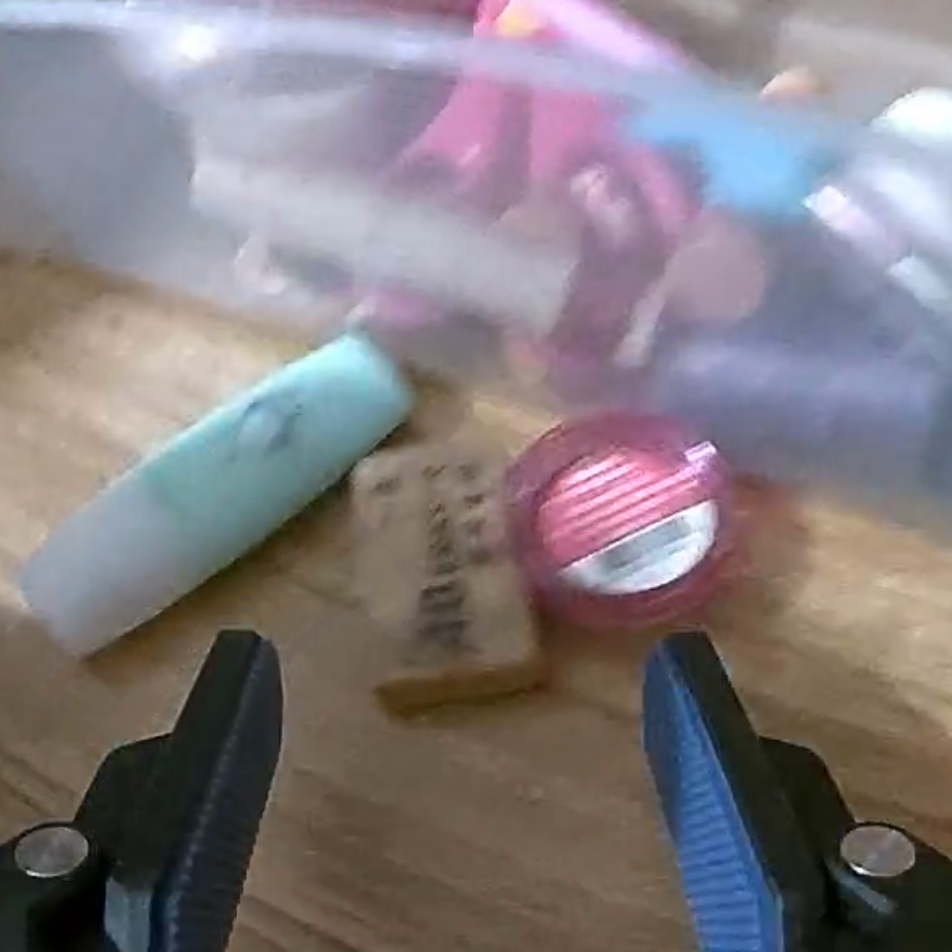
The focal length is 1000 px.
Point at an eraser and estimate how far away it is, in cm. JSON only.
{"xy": [451, 581], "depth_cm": 14.2}
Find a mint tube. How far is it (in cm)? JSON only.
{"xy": [216, 492], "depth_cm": 15.4}
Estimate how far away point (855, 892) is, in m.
0.071
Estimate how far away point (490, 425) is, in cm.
17.1
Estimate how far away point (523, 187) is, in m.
0.128
